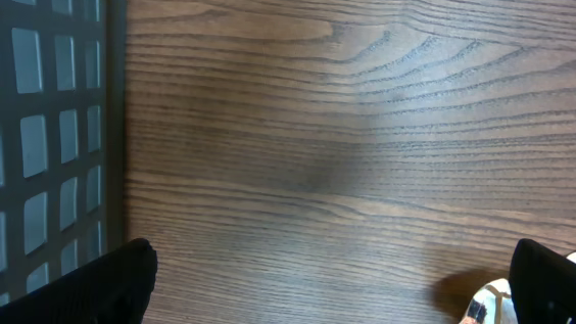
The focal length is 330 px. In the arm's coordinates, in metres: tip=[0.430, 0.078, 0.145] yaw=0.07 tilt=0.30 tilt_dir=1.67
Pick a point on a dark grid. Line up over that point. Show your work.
Dark grid: pixel (35, 17)
Where the gripper would land: (329, 153)
Offset right in the picture ≈ -0.124 m
Offset up in the picture ≈ 0.077 m
Picture right, in the arm's axes = (cos(yaw), sin(yaw)) = (cos(0.07), sin(0.07)) = (0.998, 0.070)
Picture up, in the arm's axes = (-sin(yaw), cos(yaw)) = (-0.070, 0.998)
Move = offset right × picture right + offset up × picture up = -0.124 × (0.998, 0.070) + 0.077 × (-0.070, 0.998) = (-0.129, 0.068) m
New position = tip + move = (0.430, 0.078) + (-0.129, 0.068) = (0.301, 0.146) m
Distance to move = √((-0.129)² + 0.068²) = 0.146 m
Lined up to begin with (within 0.02 m)? 0.146 ≥ 0.02, so no
